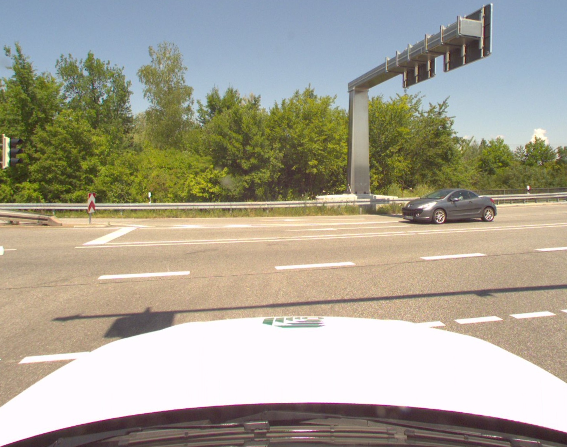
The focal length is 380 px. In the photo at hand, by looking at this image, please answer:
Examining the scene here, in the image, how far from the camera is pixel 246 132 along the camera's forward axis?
21.5m

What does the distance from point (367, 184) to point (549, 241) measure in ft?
47.1

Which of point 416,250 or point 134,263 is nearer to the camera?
point 134,263

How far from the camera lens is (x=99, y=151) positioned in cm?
2334

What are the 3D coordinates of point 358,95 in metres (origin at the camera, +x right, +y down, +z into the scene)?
(4.67, -7.87, 22.63)

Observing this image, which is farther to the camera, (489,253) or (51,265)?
(489,253)

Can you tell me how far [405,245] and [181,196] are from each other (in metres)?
16.3

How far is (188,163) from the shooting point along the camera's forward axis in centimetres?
2398

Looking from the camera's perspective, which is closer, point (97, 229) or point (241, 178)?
point (97, 229)

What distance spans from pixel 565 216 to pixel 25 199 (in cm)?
2829

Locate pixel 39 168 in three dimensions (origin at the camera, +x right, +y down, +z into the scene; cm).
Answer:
(-1417, -317, 2178)

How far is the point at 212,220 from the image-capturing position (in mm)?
18106

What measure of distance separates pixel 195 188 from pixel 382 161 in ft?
50.2

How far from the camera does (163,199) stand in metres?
22.6

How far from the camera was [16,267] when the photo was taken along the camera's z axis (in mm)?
7118

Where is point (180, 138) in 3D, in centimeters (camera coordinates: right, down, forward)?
(-915, -751, 3283)

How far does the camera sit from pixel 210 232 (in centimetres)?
1226

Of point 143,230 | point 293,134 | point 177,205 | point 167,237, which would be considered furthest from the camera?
point 293,134

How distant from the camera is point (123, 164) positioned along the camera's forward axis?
23529mm

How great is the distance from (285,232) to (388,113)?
941 inches

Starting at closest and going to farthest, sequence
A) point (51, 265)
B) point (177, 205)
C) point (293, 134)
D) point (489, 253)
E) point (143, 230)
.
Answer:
point (51, 265) → point (489, 253) → point (143, 230) → point (177, 205) → point (293, 134)

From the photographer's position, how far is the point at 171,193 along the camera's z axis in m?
23.1

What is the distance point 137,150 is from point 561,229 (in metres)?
25.9
